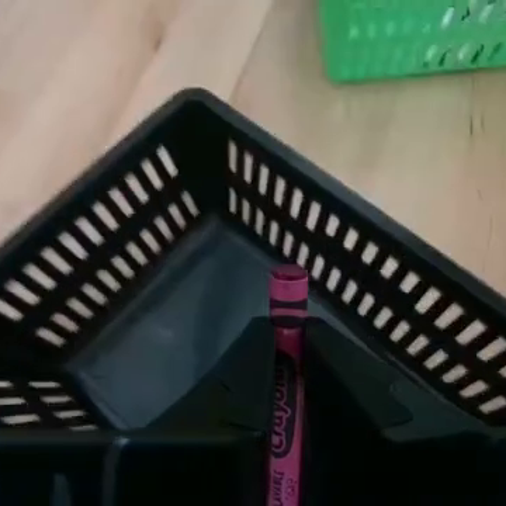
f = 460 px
**Alignment to the pink crayon, two components please: lateral and vertical.**
Left: 0.002 m, then up: 0.014 m

**What is the lateral distance, with direction, from the gripper tips to the black basket at pixel column 78, row 332?**
Left: 0.074 m

**Gripper vs the green tray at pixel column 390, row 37 in the camera picture: move up or move down to point straight at it?**
Up

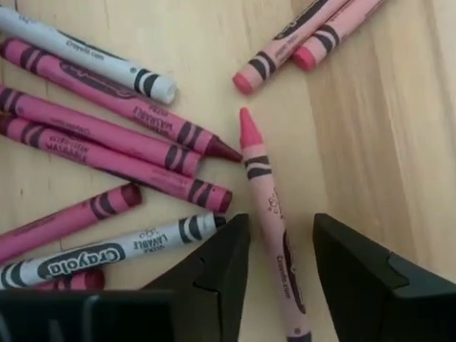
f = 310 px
**Alignment to the pink crayon at pixel column 143, row 147, two components please: lateral and vertical.**
Left: 0.047 m, then up: 0.028 m

